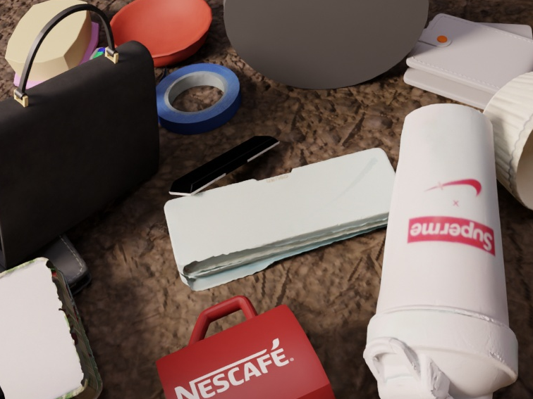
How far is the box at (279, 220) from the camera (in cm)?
54.5
